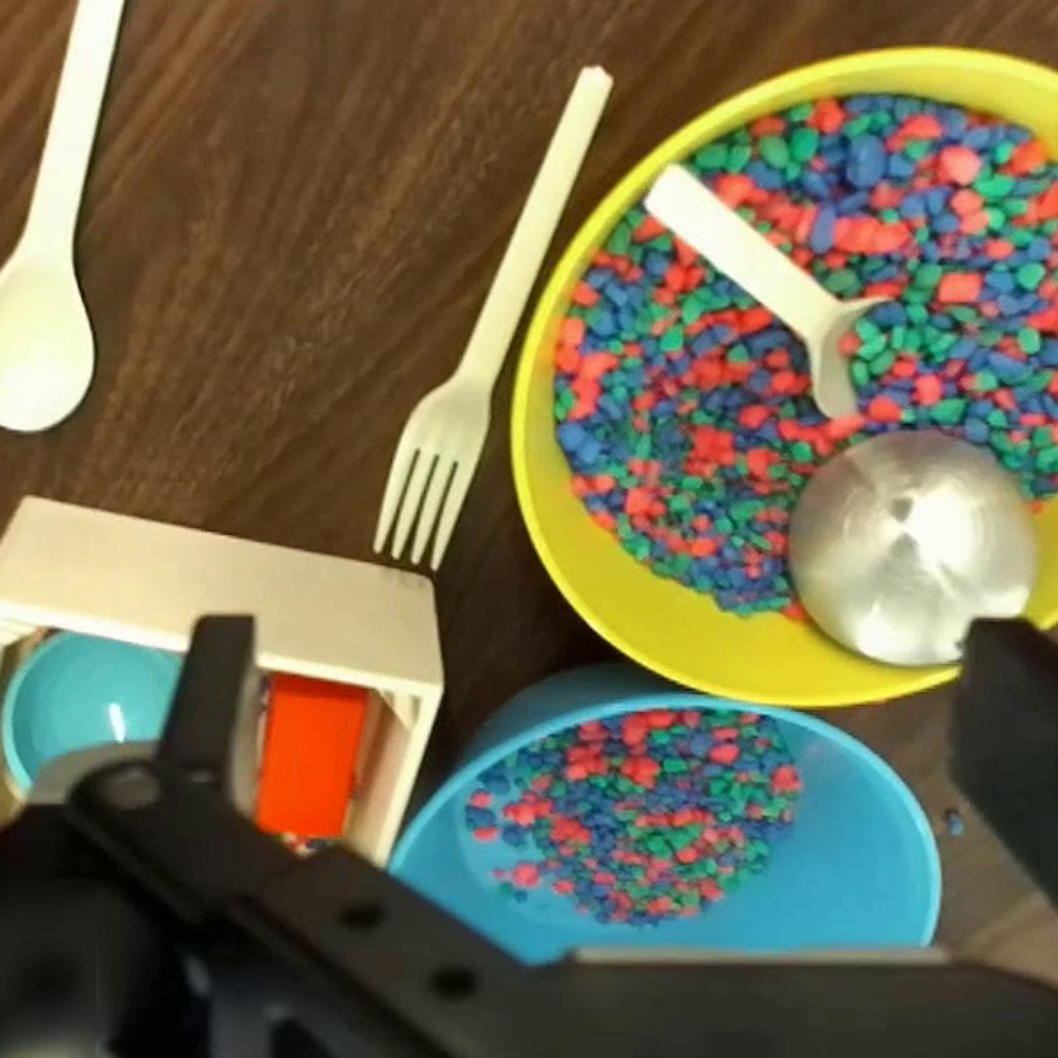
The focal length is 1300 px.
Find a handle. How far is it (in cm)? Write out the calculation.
Location: (587, 101)
Opposite edges: (476, 374), (599, 68)
Size in the image = √((599 - 476)² + (374 - 68)²) = 330 px
True size ≈ 8.9 cm
Depth = focal length × true size / size in the image = 1300 × 8.9 / 330 = 35.1 cm
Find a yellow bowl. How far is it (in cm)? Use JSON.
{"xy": [744, 657], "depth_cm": 37.3}
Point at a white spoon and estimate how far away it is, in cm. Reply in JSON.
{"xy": [30, 343], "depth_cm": 37.4}
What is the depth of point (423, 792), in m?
0.458
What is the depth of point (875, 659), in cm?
36.5
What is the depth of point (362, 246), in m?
0.369
